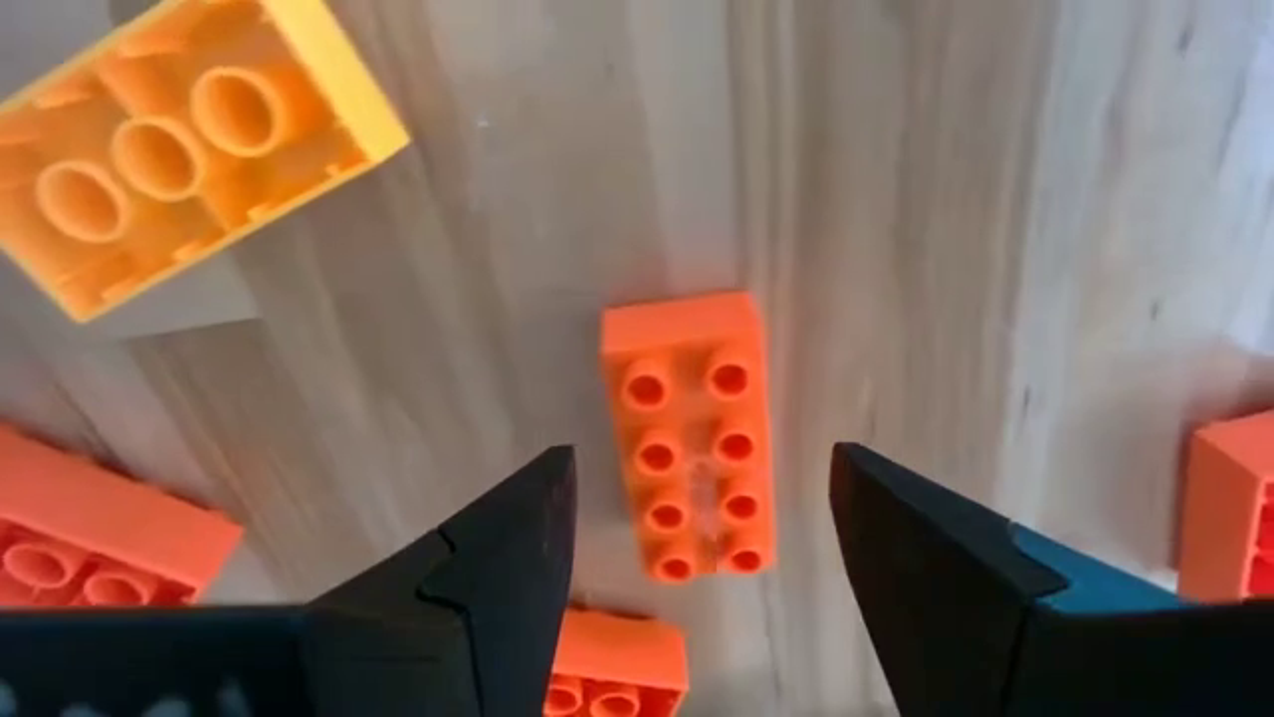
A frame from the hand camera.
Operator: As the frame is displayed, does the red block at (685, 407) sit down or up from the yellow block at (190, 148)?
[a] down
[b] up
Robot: a
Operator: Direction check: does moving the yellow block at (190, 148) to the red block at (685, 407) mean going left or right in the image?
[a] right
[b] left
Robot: a
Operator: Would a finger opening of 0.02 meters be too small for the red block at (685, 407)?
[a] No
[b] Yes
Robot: b
